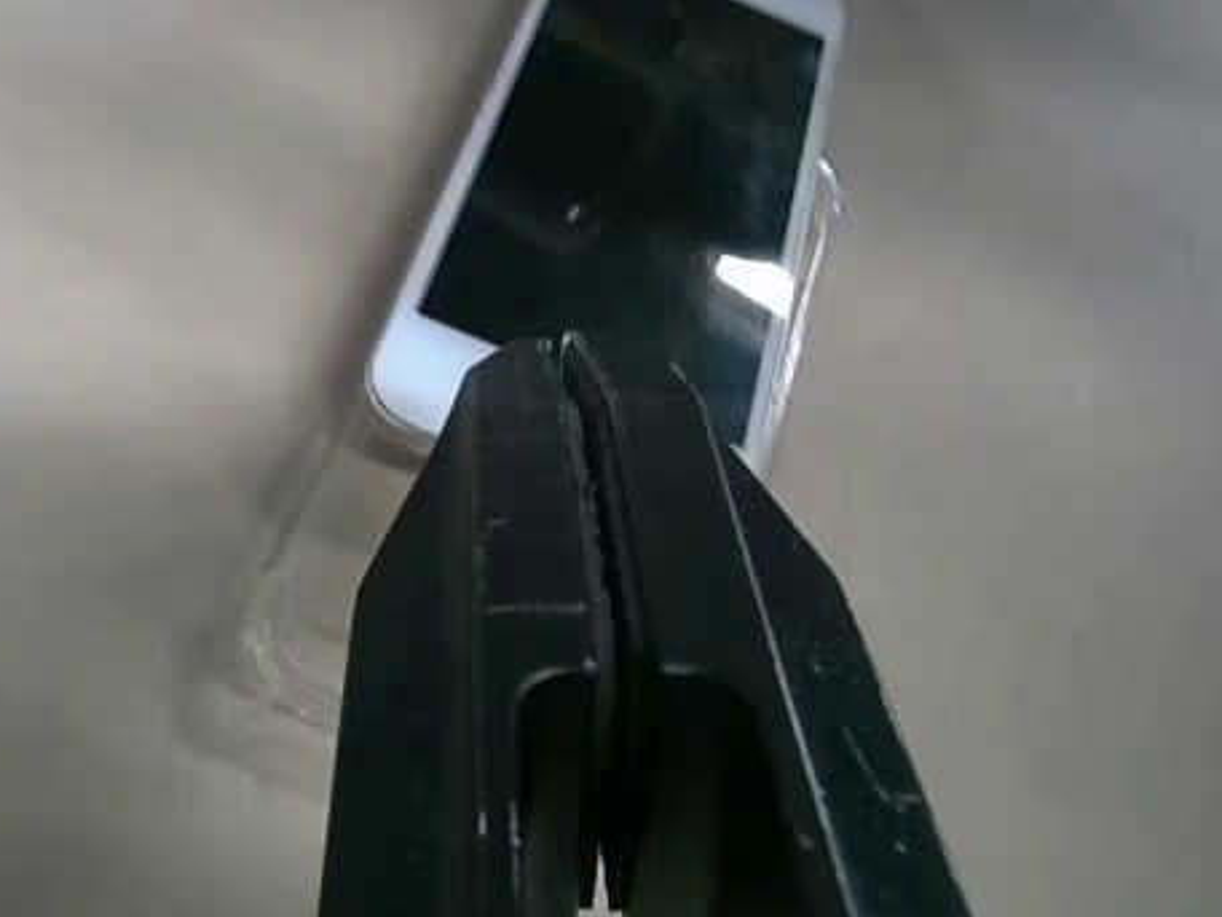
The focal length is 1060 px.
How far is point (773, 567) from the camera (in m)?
0.07
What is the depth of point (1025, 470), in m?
0.17
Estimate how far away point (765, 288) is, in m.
0.17
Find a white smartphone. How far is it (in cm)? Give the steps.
Position in the image: (636, 167)
Endpoints: (467, 140), (793, 277)
Span in the image = sqrt((793 - 467)**2 + (277 - 140)**2) = 354 px
True span ~ 5.7 cm
Depth = focal length * true span / span in the image = 1060 * 5.7 / 354 = 17.1 cm
